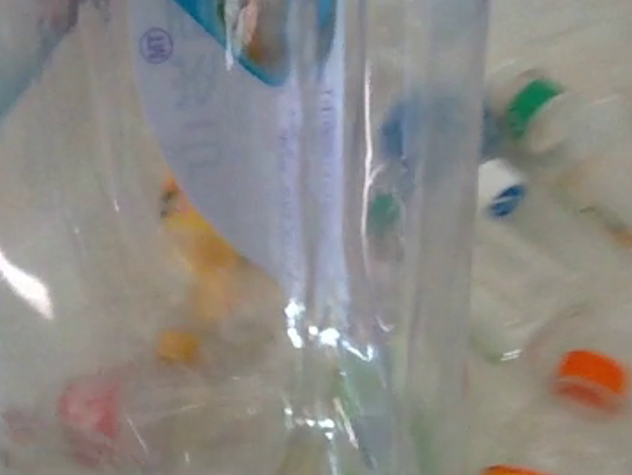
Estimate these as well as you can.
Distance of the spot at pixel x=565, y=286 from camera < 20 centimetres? no
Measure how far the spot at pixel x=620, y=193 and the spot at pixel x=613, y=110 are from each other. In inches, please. 2.1 inches
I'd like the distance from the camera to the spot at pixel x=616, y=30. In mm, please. 483 millimetres
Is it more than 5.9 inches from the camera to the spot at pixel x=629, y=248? yes
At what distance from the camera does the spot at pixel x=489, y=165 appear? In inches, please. 16.0 inches
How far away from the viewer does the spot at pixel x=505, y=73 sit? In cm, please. 44.0 centimetres
